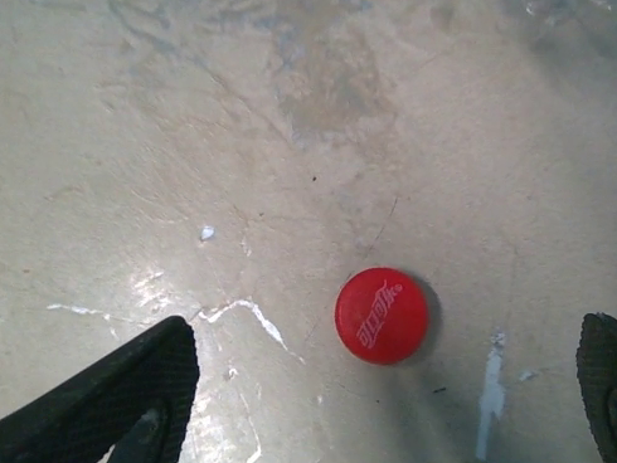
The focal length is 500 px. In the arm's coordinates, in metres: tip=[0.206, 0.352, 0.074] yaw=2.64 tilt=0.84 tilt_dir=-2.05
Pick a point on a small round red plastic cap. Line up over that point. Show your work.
Small round red plastic cap: pixel (382, 316)
Going straight down, the gripper lands at: (393, 349)
Offset right in the image ≈ -0.003 m
Offset up in the image ≈ 0.010 m
Image right, in the arm's axes = (cos(yaw), sin(yaw)) = (cos(2.64), sin(2.64)) = (-0.877, 0.481)
Image up, in the arm's axes = (-sin(yaw), cos(yaw)) = (-0.481, -0.877)
Move = offset right * image right + offset up * image up = -0.003 * (-0.877, 0.481) + 0.010 * (-0.481, -0.877) = (-0.002, -0.010) m
New position = tip + move = (0.206, 0.352) + (-0.002, -0.010) = (0.204, 0.342) m
Distance to move = sqrt((-0.002)^2 + (-0.010)^2) = 0.010 m
Already lined up (within 0.02 m)? 0.010 < 0.02, so yes
